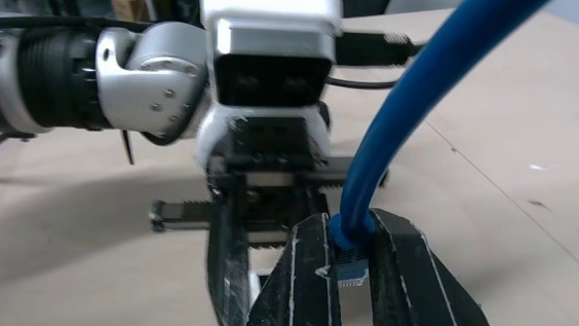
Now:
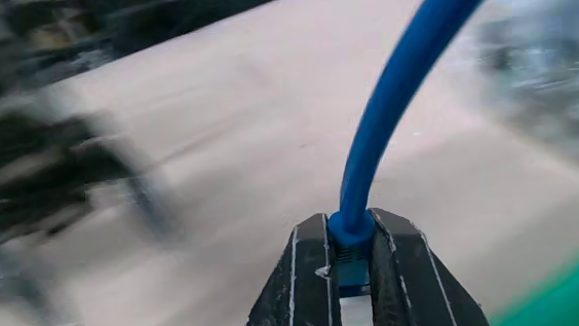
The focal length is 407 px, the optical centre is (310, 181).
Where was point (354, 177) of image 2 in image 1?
on the gripper
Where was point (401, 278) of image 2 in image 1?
on the gripper
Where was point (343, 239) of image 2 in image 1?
on the gripper
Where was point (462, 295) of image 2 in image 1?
on the gripper
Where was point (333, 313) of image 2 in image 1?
on the gripper
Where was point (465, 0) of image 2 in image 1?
on the gripper
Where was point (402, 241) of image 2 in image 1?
on the gripper
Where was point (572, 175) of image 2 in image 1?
out of view
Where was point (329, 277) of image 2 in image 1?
on the gripper
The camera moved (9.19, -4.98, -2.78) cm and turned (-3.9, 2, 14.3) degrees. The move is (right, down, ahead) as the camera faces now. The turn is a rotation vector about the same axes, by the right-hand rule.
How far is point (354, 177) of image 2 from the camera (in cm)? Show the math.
Match in image 1: it moves with the camera, so can't triangulate
Depth ≈ 7.6 cm
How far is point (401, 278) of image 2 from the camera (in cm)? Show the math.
Match in image 1: it moves with the camera, so can't triangulate
Depth ≈ 6.8 cm
